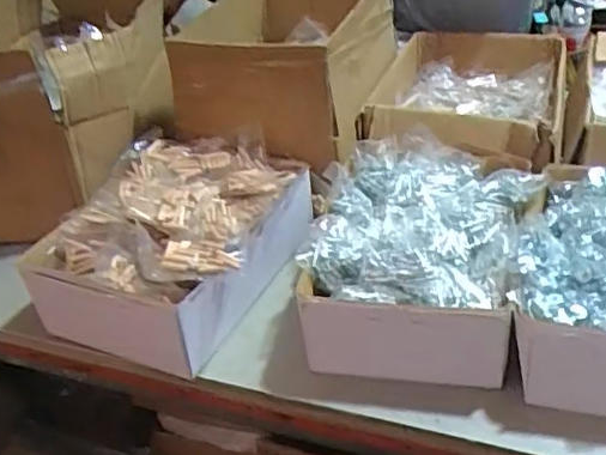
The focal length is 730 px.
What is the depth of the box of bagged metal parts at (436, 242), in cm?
82.8
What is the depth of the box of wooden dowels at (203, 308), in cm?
87.3
